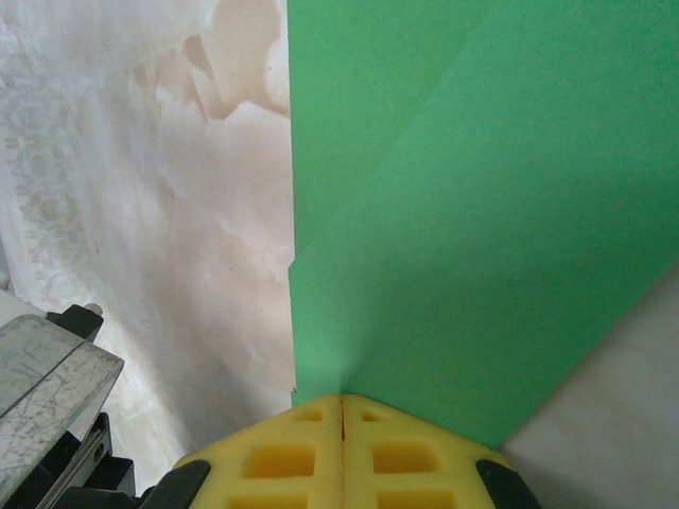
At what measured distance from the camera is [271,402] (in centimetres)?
11.9

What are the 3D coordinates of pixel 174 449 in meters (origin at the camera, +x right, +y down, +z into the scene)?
(-0.077, 0.089, 0.194)

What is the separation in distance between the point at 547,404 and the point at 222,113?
93 millimetres

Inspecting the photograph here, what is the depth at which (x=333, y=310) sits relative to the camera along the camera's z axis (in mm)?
88

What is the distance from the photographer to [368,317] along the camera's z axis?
8.2cm

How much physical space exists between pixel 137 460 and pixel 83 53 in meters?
0.225

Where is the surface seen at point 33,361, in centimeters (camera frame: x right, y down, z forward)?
(-5.9, 2.0, 7.9)

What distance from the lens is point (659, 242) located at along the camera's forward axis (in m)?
0.047

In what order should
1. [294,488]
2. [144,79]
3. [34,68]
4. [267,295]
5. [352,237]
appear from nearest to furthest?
[294,488], [352,237], [267,295], [144,79], [34,68]

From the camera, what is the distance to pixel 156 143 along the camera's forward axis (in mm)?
133

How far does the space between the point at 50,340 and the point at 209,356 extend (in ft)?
0.202

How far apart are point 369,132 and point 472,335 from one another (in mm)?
38

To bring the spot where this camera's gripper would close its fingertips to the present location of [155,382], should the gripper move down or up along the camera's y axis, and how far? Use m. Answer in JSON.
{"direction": "down", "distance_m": 0.022}

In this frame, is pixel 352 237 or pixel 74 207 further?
pixel 74 207

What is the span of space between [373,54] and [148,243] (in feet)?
0.404

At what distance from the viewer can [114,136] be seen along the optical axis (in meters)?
0.158

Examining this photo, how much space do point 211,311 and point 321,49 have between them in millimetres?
87

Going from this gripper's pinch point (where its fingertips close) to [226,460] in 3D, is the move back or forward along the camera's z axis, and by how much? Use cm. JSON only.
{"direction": "back", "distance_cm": 2.9}

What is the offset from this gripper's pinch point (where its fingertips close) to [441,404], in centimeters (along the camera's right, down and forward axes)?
(1.8, -0.9, -1.8)

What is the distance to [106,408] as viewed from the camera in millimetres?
284

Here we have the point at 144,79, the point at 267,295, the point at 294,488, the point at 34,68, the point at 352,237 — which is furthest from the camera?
the point at 34,68

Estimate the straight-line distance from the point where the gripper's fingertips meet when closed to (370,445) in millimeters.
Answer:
25

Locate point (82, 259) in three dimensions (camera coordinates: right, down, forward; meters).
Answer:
(-0.148, 0.000, 0.237)

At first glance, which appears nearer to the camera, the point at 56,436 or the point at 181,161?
the point at 56,436

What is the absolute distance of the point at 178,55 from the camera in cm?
11.1

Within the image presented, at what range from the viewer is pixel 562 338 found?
5.7cm

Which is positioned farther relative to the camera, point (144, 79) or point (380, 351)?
point (144, 79)
